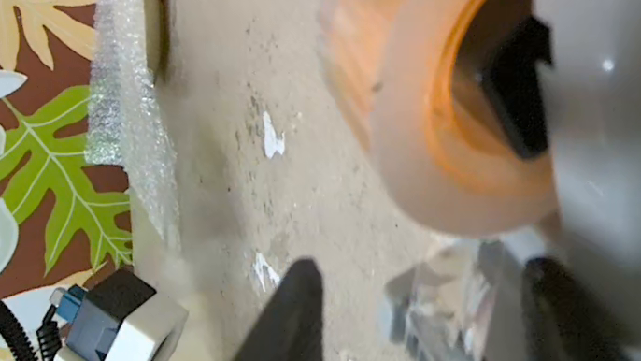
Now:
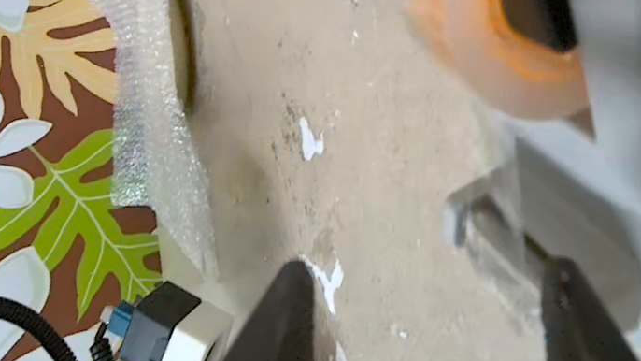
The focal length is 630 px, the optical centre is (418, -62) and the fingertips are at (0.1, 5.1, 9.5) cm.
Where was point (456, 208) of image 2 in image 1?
[396, 298]
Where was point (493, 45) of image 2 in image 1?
[431, 159]
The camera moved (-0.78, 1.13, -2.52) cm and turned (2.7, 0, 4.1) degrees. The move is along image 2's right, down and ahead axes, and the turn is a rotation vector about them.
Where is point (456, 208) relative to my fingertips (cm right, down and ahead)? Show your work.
Match in image 1: (396, 298)
Lens distortion: small
Without the rotation = (396, 298) rotated by (-2.7, 0, -4.1) degrees = (423, 339)
Parallax in y = 339 − 208 = 131 px
Pixels from centre = 339 − (-62) = 401 px
Depth = (focal length × move down − pixels from centre × move ahead) / parallax = (630 × 1.13 − 401 × (-2.52)) / 131 = (711.9 − (-1010.52)) / 131 = 1722.42 / 131 = 13.1 cm
Right of the camera ≈ 0.8 cm
Down from the camera ≈ 5.2 cm
Offset = (right, down, depth) − fingertips = (0.8, 5.2, 13.1) − (0.1, 5.1, 9.5) = (0.7, 0.1, 3.6) cm
Between the fingers? no
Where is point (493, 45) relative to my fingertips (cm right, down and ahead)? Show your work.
Match in image 1: (431, 159)
Lens distortion: small
Without the rotation = (431, 159) rotated by (-2.7, 0, -4.1) degrees = (448, 191)
Parallax in y = 191 − 45 = 146 px
Pixels from centre = 191 − (-62) = 253 px
Depth = (focal length × move down − pixels from centre × move ahead) / parallax = (630 × 1.13 − 253 × (-2.52)) / 146 = (711.9 − (-637.56)) / 146 = 1349.46 / 146 = 9.2 cm
Right of the camera = (x − centre x) × depth / focal length = (493 − 418) × 9.2 / 630 = 1.1 cm
Down from the camera = (y − centre y) × depth / focal length = (45 − (-62)) × 9.2 / 630 = 1.6 cm
Offset = (right, down, depth) − fingertips = (1.1, 1.6, 9.2) − (0.1, 5.1, 9.5) = (1.0, -3.5, -0.3) cm
Between the fingers? no
